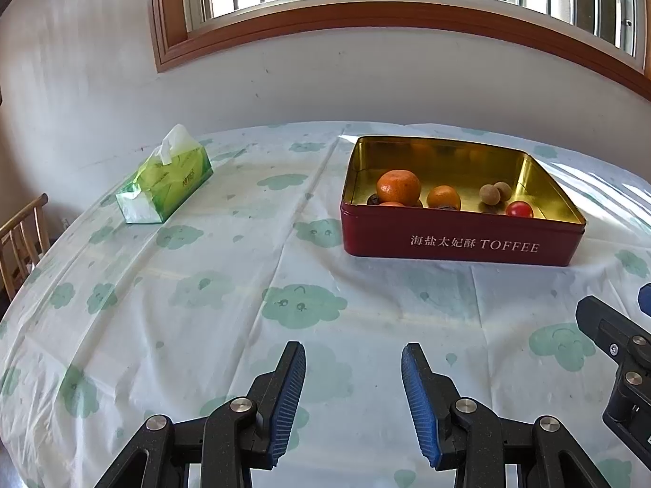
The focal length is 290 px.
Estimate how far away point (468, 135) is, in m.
0.480
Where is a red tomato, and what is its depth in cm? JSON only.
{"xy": [519, 208], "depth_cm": 26.5}
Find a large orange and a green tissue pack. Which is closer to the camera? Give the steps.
Large orange: at (398, 185), depth ≈ 24.9 cm
Green tissue pack: at (178, 166), depth ≈ 33.9 cm
Compare the depths: 24.9 < 33.9
Answer: large orange
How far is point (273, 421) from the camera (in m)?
0.072
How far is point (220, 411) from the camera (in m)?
0.071
